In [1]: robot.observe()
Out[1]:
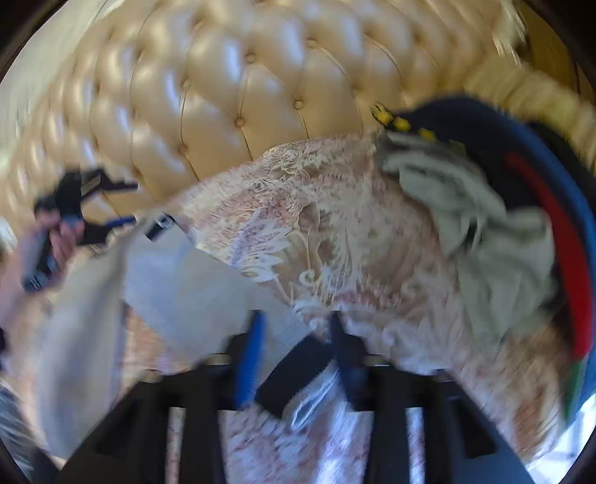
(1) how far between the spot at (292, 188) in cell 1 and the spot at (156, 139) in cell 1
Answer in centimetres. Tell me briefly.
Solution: approx 35 centimetres
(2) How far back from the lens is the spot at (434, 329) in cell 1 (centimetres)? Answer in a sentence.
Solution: I'd say 15 centimetres.
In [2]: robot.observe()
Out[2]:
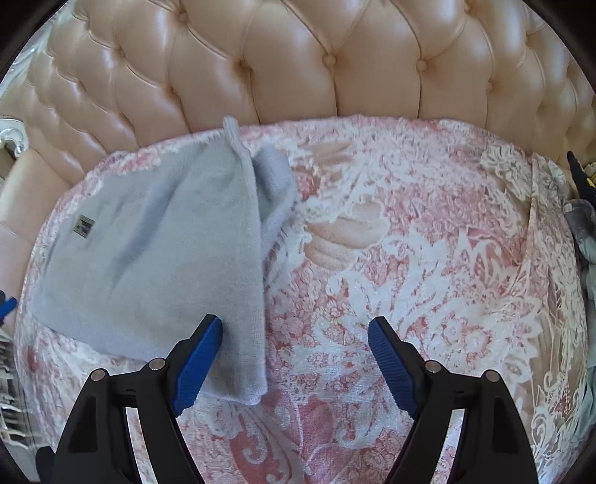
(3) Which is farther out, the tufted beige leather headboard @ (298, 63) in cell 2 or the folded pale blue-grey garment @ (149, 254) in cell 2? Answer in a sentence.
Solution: The tufted beige leather headboard, it's more distant.
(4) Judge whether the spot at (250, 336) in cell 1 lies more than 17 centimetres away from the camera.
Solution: No
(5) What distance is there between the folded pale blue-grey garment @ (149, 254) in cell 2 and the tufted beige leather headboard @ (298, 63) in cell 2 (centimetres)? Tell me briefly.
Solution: Around 31 centimetres.
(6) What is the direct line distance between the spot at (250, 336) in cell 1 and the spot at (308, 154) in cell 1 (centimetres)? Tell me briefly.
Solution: About 36 centimetres.
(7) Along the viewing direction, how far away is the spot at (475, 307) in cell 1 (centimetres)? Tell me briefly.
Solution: Somewhere near 15 centimetres.
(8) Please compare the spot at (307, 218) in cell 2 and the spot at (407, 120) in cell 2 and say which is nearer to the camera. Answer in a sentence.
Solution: The spot at (307, 218) in cell 2 is closer to the camera.
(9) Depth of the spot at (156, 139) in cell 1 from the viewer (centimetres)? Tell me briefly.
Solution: 39 centimetres or so.
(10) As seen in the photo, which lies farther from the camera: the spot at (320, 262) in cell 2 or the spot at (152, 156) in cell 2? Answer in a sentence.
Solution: My answer is the spot at (152, 156) in cell 2.
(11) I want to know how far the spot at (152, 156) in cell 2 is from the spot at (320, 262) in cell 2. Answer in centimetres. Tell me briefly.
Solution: Close to 33 centimetres.
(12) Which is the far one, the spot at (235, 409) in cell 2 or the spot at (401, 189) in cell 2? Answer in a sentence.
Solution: The spot at (401, 189) in cell 2 is more distant.
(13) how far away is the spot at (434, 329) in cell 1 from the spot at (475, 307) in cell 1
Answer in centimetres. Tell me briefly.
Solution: ~5 centimetres
